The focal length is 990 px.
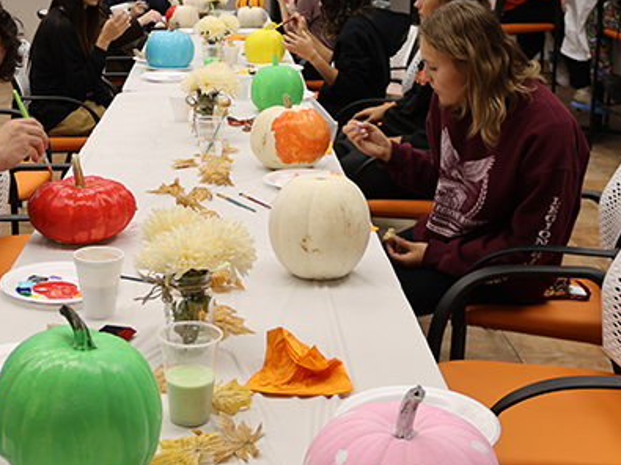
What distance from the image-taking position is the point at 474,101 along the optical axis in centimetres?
256

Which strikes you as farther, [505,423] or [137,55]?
[137,55]

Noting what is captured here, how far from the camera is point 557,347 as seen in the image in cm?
379

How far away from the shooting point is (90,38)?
4868 mm

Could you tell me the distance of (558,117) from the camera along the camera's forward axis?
255 centimetres

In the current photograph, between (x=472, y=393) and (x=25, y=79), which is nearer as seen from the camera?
(x=472, y=393)

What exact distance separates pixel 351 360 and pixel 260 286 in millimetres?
382

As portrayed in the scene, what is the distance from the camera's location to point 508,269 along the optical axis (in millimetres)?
2423

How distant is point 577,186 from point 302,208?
0.91 m

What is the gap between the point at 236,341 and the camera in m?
1.74

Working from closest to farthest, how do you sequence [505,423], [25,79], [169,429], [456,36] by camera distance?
[169,429], [505,423], [456,36], [25,79]

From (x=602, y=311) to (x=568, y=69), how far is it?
6371 mm

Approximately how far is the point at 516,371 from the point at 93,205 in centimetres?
103

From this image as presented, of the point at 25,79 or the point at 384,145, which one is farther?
the point at 25,79

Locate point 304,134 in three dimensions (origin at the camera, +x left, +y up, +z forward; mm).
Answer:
(19, 285, 2869)

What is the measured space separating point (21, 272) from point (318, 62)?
2.96m

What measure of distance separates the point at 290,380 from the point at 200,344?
0.73 ft

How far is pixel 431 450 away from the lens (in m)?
1.16

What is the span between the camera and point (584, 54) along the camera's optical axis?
25.2 ft

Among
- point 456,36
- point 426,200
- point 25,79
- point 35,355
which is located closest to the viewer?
point 35,355

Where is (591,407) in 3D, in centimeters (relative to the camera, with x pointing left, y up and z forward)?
(-58, -36, 216)

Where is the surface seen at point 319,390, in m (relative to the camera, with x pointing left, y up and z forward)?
(-0.01, -0.25, 1.57)

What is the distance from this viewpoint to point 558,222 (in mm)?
2571
